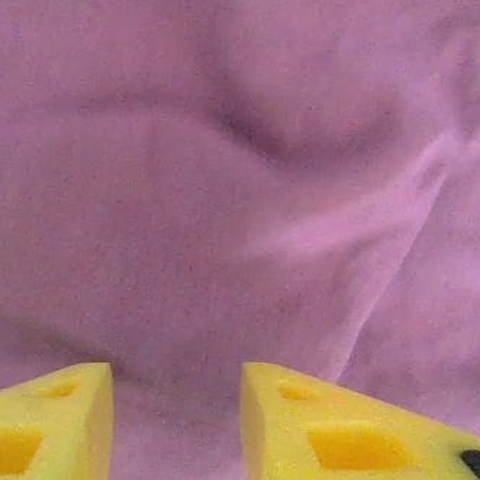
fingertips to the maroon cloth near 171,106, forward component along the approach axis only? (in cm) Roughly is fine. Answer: approx. 5 cm
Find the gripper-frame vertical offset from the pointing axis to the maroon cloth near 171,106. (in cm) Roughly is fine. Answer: up by 3 cm
